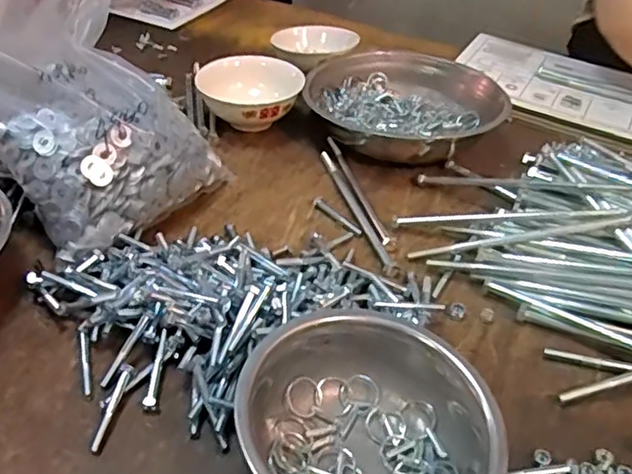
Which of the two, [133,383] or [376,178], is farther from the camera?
[376,178]

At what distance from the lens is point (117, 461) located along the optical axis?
1.436ft

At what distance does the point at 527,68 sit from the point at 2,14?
2.610 ft

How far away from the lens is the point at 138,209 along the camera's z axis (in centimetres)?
59.9

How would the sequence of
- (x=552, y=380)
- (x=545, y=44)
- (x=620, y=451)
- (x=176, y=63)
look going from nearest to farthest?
(x=620, y=451) → (x=552, y=380) → (x=176, y=63) → (x=545, y=44)

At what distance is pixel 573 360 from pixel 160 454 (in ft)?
1.200

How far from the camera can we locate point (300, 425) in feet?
1.492

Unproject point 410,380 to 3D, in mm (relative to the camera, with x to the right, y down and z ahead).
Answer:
(75, 114, 493)

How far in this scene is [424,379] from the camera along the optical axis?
1.614 ft

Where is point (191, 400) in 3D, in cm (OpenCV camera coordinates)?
(-9.6, 12.7, 47.0)

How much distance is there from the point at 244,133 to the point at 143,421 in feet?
1.516

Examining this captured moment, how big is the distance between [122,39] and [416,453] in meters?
0.856

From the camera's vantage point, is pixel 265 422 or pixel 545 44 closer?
pixel 265 422

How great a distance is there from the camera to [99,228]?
1.889 feet

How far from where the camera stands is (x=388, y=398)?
484 mm

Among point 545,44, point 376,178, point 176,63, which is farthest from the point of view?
point 545,44

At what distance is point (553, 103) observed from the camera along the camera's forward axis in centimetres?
94.8

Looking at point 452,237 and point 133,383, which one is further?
point 452,237

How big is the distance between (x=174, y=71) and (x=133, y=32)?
0.156m

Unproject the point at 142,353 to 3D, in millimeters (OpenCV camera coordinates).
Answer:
(-148, 99, 515)

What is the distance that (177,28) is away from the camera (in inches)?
43.88

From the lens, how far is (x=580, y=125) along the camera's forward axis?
0.898 meters

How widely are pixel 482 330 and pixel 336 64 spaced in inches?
18.14
